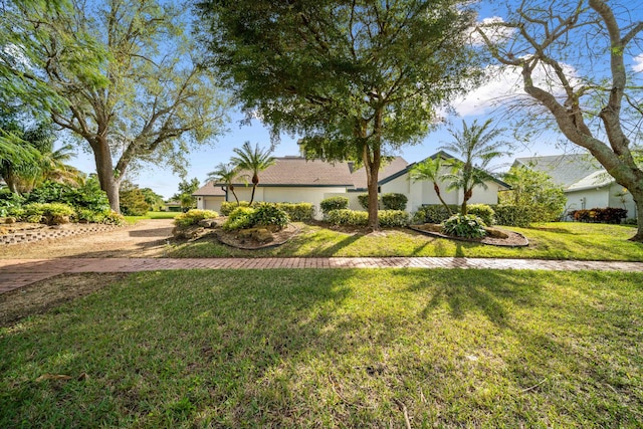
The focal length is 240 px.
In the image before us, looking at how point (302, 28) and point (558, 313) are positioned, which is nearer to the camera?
point (558, 313)

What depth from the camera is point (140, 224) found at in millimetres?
15945

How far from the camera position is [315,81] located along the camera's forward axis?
741cm

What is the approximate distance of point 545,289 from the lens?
184 inches

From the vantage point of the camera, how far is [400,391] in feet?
6.96

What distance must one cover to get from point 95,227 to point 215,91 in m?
10.5

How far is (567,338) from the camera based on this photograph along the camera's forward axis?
296cm

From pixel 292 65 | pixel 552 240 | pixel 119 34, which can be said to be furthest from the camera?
pixel 119 34

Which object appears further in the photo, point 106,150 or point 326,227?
point 106,150

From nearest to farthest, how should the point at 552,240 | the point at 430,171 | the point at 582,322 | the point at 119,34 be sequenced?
the point at 582,322 → the point at 552,240 → the point at 430,171 → the point at 119,34

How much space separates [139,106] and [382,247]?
1726 cm

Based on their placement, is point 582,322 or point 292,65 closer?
point 582,322

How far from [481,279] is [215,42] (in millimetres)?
10316

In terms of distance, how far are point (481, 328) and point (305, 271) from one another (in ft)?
11.8

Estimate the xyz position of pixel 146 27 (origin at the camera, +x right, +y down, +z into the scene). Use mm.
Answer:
(-10183, -10854, 14211)

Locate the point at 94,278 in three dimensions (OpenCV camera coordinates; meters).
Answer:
(-4.93, 1.40, 5.32)

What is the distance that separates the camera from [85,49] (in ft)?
16.2

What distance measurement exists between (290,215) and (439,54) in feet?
32.2

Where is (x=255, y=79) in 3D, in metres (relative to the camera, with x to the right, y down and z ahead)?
(-2.02, -4.13, 7.50)

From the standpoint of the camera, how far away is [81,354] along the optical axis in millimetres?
2594

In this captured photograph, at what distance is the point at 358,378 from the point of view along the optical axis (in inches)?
89.4

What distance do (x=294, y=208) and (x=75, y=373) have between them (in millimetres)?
11960

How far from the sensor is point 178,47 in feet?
49.3
